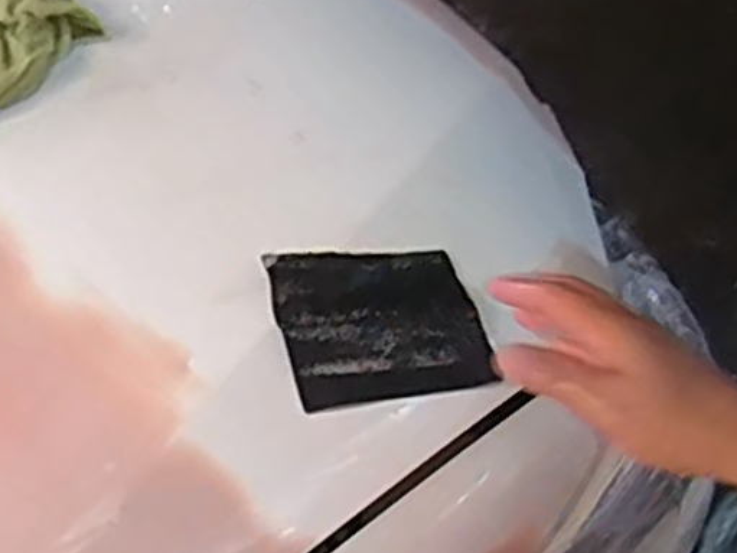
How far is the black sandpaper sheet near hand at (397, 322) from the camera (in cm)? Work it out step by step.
Edges: (280, 331), (485, 331)
Physical size ≈ 13.5 cm
Apparent size = 485 - 280 = 205 px
Focal length ≈ 960 px
Distance from the camera = focal length * physical size / apparent size = 960 * 13.5 / 205 = 63.2 cm
